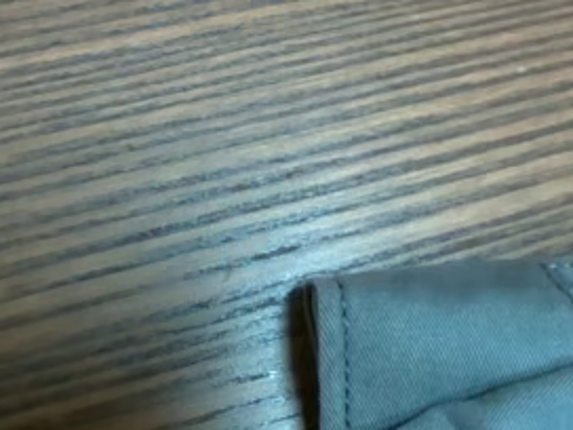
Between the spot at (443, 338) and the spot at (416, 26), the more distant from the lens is the spot at (416, 26).
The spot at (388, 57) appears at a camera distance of 125 millimetres.
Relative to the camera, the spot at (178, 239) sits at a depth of 110 millimetres.
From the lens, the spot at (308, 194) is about 116 millimetres away.
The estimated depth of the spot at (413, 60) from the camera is 126 millimetres.
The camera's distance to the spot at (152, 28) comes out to 118 millimetres.
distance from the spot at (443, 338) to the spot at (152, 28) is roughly 70 millimetres
